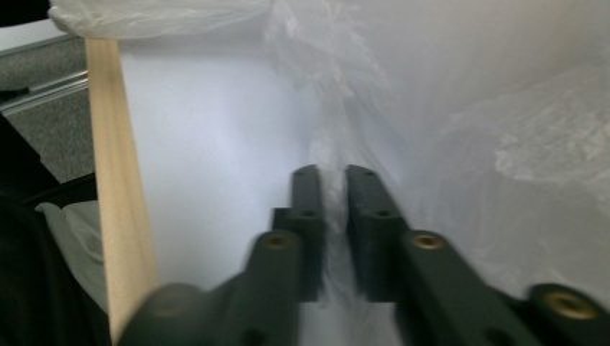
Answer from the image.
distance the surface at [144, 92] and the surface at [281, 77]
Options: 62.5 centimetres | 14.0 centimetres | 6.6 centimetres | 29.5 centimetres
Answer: 6.6 centimetres
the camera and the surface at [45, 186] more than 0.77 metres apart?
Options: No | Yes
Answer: No
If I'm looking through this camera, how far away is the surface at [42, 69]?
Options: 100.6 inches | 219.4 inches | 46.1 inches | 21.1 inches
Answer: 46.1 inches
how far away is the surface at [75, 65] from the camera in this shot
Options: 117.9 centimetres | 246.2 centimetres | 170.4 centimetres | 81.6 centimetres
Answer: 117.9 centimetres
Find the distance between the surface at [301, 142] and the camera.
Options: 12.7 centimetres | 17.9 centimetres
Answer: 12.7 centimetres
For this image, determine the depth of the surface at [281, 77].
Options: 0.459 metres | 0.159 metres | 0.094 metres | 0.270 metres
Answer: 0.159 metres
